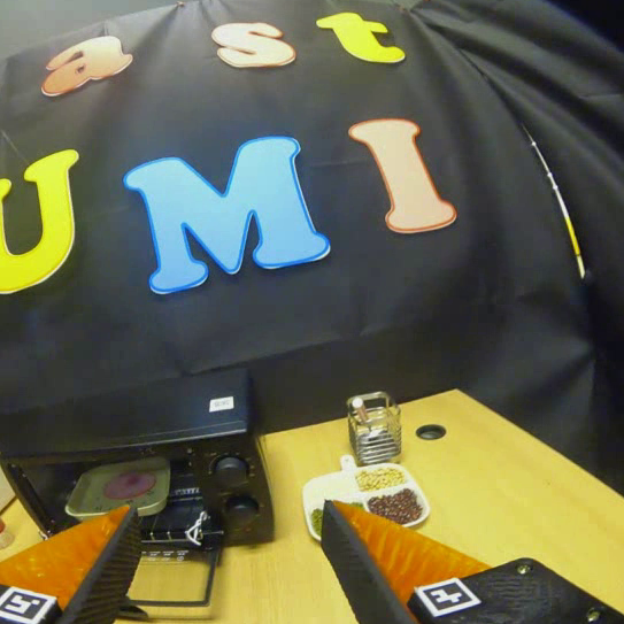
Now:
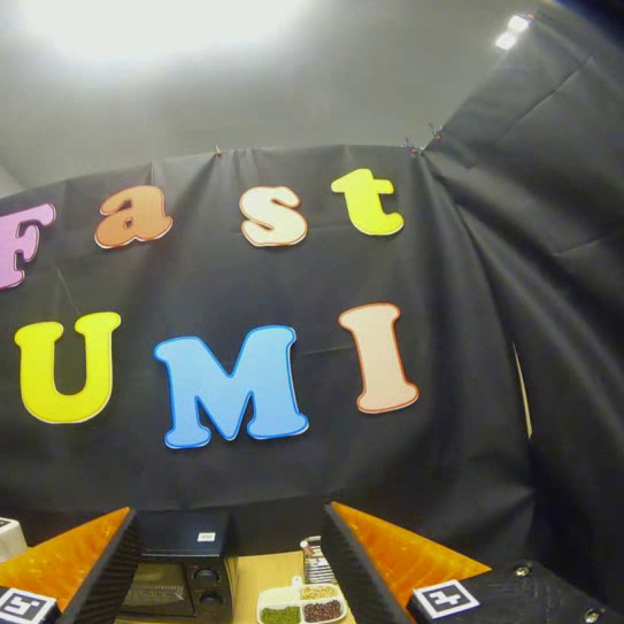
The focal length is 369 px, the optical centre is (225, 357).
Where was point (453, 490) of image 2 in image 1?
[506, 338]
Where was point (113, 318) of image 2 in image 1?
[69, 156]
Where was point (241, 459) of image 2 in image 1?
[251, 297]
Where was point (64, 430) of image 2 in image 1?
[26, 300]
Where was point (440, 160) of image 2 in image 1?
[434, 14]
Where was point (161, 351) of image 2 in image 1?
[132, 178]
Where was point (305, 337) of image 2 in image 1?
[310, 149]
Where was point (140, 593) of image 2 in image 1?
[150, 505]
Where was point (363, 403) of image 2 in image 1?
[393, 221]
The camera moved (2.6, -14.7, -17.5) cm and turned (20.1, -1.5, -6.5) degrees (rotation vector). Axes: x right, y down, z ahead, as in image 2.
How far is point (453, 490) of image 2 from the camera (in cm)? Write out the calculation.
In image 1: (506, 338)
Lens distortion: too large to triangulate
Depth ≈ 75.3 cm
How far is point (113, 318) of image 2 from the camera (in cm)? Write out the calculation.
In image 1: (69, 156)
Lens distortion: too large to triangulate
Depth ≈ 92.0 cm
